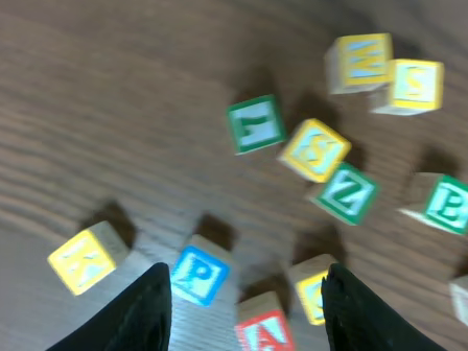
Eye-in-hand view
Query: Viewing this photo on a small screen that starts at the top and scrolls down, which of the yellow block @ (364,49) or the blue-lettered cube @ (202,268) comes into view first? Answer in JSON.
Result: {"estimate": "the yellow block"}
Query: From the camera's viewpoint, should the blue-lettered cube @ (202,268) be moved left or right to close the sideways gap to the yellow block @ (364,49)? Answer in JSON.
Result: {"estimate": "right"}
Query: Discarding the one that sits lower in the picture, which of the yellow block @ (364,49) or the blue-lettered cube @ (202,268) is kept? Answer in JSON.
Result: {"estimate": "the yellow block"}
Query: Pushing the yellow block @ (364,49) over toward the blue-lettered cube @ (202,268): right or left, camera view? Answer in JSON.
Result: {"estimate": "left"}
